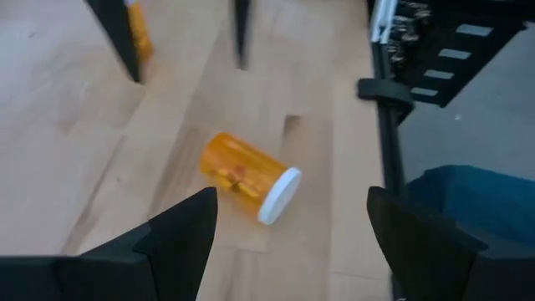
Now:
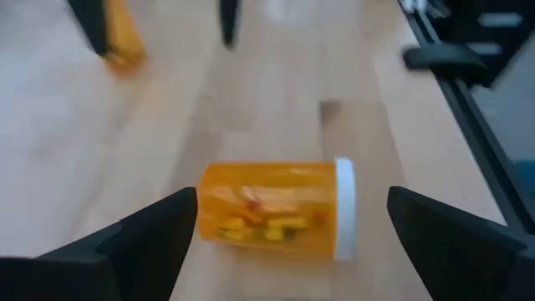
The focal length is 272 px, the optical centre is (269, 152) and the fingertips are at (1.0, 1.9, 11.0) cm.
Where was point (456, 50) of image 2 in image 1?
[398, 88]
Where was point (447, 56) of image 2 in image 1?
[389, 92]
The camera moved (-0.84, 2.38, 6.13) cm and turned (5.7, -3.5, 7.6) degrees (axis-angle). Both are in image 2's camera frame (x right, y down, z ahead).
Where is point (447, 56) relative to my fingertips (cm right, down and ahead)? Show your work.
Match in image 1: (389, 92)
Lens distortion: small
Corrected for the turn = (389, 92) rotated by (-5.7, 3.5, -7.6) degrees = (399, 102)
Disparity in x = 399 - 447 = -48 px
Pixels from centre = 399 - 269 = 130 px
Depth = (focal length × move right - pixels from centre × move ahead) / disparity = (272 × (-0.84) - 130 × 6.13) / (-48) = (-228.48 - 796.9) / (-48) = -1025.38 / (-48) = 21.4 cm
Right of the camera ≈ 14.2 cm
Down from the camera ≈ -7.7 cm
From the fingertips = (right, down, depth) - fingertips = (14.2, -7.7, 21.4) - (1.0, 1.9, 11.0) = (13.2, -9.6, 10.4) cm
Between the fingers? no
